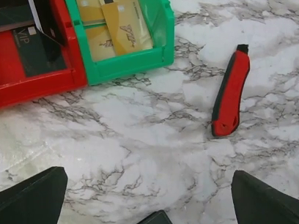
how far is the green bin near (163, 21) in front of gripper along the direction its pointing Approx. 26.9 cm.
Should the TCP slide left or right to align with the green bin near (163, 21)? Right.
